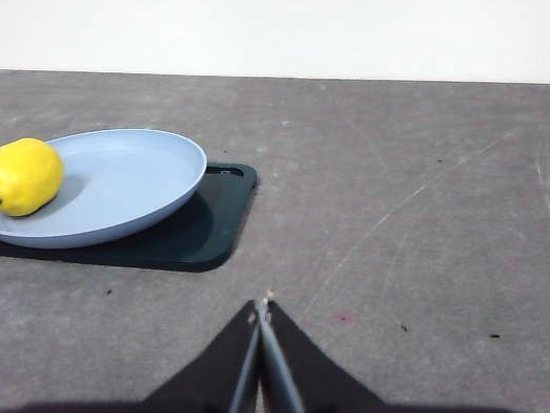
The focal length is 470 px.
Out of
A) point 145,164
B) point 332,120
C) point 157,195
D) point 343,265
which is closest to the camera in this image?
point 343,265

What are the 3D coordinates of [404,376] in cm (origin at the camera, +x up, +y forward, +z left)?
(-9.3, 25.9, -7.1)

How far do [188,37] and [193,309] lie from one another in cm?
55.6

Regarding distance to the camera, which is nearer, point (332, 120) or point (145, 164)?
point (145, 164)

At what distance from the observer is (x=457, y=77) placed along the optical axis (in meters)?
0.718

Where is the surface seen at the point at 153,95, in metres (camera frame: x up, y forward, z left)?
(0.159, 0.682, 0.175)

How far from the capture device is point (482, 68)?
708 mm

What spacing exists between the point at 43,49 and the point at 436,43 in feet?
2.044

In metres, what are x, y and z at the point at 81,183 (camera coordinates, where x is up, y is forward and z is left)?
(0.021, 0.430, 0.178)

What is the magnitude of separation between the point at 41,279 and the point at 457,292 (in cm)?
28.8

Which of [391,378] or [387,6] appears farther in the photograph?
[387,6]

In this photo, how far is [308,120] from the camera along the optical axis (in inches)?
23.32

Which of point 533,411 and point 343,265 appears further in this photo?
point 343,265

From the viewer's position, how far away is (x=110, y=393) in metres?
0.249

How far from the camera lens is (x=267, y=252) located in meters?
0.357

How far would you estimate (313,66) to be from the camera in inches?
29.07

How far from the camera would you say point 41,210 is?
15.44 inches

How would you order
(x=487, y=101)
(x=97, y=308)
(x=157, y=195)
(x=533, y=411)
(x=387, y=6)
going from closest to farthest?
1. (x=533, y=411)
2. (x=97, y=308)
3. (x=157, y=195)
4. (x=487, y=101)
5. (x=387, y=6)

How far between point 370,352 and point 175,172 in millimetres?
247

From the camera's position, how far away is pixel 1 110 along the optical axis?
630 millimetres

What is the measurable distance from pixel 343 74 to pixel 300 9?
0.114 meters

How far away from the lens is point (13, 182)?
0.358 meters

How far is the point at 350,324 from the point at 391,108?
0.399 m
